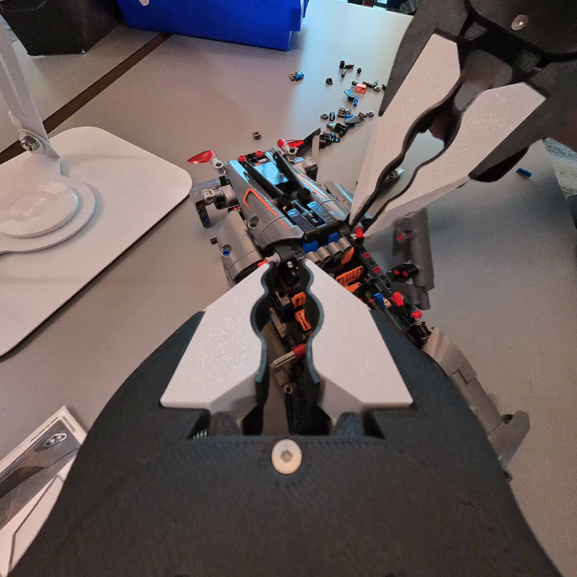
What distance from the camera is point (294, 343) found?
0.15 m

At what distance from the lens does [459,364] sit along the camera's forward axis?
0.14m

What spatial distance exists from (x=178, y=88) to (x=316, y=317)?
393 millimetres

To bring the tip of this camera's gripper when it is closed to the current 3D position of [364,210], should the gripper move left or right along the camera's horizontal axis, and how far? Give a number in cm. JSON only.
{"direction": "right", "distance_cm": 5.1}

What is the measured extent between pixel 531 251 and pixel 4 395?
443mm

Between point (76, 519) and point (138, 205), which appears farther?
point (138, 205)

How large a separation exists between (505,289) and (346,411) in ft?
0.78

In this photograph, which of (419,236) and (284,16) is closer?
(419,236)

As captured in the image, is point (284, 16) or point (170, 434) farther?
point (284, 16)

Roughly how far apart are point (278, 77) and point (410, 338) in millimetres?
413

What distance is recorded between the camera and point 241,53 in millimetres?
384

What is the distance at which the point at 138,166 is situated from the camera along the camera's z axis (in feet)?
0.82

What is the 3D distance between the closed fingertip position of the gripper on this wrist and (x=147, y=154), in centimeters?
22.4

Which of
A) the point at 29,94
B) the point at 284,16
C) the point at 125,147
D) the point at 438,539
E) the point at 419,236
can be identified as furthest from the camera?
the point at 284,16

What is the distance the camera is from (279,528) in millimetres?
40

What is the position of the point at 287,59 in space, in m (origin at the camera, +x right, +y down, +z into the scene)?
(-0.002, -0.365, 0.386)

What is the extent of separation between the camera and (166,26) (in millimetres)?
389

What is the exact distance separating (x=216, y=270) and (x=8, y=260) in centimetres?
16.1

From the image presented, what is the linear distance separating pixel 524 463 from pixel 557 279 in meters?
0.17

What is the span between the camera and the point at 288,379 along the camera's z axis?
0.15 metres

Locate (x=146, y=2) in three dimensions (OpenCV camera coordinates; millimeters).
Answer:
(-113, -228, 192)

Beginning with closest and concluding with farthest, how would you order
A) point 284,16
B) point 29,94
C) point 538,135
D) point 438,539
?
point 438,539
point 538,135
point 29,94
point 284,16

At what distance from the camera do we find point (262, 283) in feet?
0.37

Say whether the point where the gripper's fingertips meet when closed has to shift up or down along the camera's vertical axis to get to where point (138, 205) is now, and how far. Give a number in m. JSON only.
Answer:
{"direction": "up", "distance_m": 0.062}

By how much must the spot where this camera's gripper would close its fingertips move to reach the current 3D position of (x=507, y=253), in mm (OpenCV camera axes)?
(215, -19, 86)

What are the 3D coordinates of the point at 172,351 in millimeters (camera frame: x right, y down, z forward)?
(-37, 20, 77)

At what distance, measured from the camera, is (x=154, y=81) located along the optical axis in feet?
1.08
